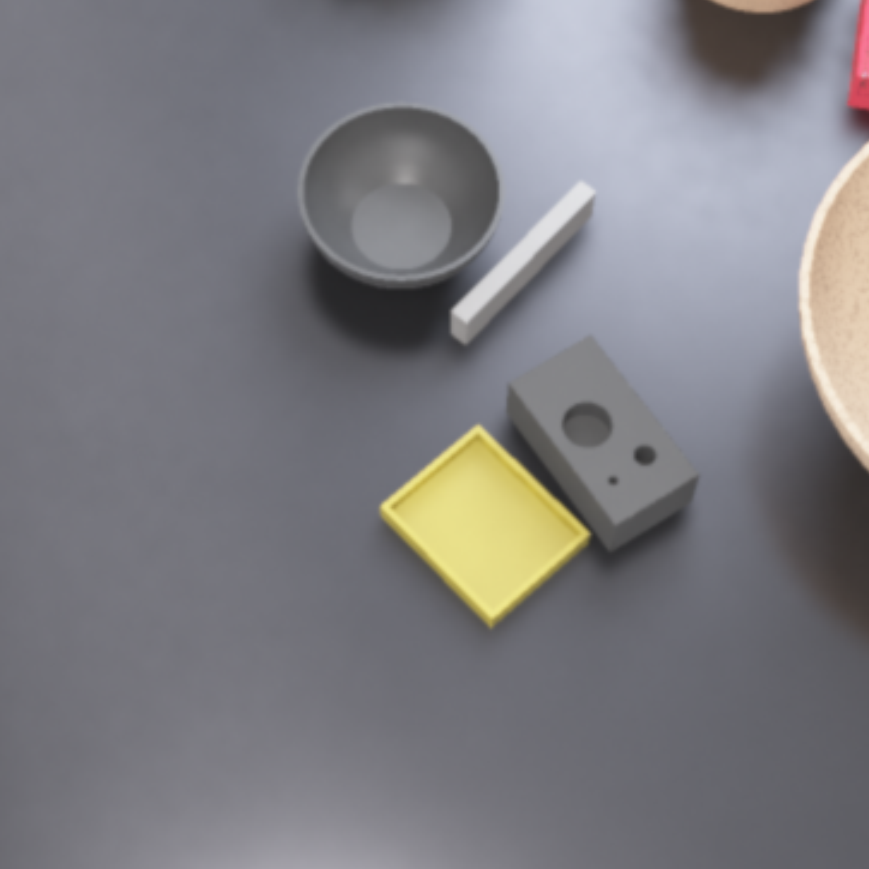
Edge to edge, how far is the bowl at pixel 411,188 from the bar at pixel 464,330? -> 0.9 cm
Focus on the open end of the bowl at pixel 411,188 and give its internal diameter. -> 8.7 cm
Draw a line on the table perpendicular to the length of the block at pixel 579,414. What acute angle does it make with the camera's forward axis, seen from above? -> 57 deg
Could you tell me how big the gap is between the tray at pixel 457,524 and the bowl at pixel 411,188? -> 6.6 cm
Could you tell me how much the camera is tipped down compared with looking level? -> 65 deg
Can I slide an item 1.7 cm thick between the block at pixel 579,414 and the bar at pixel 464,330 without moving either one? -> Yes
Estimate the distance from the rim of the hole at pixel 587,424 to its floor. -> 1.3 cm
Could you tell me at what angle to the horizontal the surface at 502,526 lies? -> 0 deg
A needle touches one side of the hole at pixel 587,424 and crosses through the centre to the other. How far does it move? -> 2.2 cm
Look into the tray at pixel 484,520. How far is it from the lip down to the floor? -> 0.8 cm
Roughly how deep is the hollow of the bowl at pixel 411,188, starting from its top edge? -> 3.2 cm
